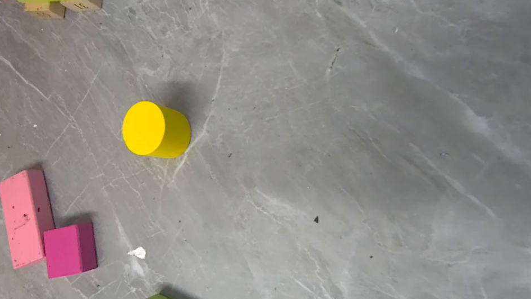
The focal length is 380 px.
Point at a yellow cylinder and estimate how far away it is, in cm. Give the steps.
Pixel: (154, 126)
Edges: (123, 121), (188, 143)
Size in pixels = √((188 − 123)² + (143 − 121)²) = 69 px
True size ≈ 4.0 cm
Depth = focal length × true size ÷ size in pixels = 380 × 4.0 ÷ 69 = 22.0 cm
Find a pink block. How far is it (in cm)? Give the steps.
Pixel: (23, 192)
Edges: (5, 222), (52, 214)
Size in pixels = √((52 − 5)² + (222 − 214)²) = 48 px
True size ≈ 3.3 cm
Depth = focal length × true size ÷ size in pixels = 380 × 3.3 ÷ 48 = 26.1 cm
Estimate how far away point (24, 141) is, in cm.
29.1
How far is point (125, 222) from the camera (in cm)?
25.7
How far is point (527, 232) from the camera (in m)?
0.184
